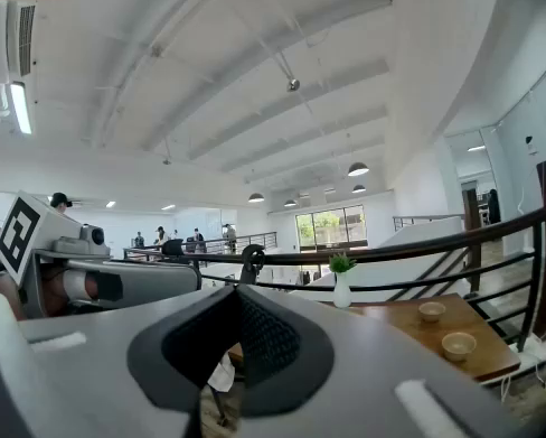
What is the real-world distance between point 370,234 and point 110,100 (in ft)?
29.980

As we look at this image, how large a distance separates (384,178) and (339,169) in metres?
2.001

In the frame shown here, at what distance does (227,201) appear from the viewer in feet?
19.968

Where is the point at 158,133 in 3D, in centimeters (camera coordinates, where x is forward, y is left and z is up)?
(320.5, 272.1, 206.8)

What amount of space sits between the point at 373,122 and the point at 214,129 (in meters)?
4.324

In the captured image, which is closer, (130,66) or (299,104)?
(130,66)

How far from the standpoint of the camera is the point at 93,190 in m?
2.920

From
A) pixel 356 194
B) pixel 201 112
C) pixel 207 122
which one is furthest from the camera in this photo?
pixel 356 194

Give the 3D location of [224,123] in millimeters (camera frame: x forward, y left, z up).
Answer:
(3704, 1141, 2367)

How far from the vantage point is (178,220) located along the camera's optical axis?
547.3cm

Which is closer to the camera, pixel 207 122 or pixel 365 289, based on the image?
pixel 365 289

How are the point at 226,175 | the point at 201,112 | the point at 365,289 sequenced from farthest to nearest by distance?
the point at 226,175
the point at 201,112
the point at 365,289

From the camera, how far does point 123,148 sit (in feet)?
10.429

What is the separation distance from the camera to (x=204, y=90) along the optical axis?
2.408 meters

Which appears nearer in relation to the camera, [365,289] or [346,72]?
[365,289]

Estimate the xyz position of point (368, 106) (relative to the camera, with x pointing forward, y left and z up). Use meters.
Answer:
(3.632, -2.536, 2.710)

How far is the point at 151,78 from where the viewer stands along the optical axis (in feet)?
5.806

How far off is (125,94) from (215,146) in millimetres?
2790

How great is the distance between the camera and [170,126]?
2975 millimetres

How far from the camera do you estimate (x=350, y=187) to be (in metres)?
7.144

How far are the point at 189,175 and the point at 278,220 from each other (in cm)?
423.0

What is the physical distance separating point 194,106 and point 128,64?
146.0 cm

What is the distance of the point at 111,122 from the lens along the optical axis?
203.0cm
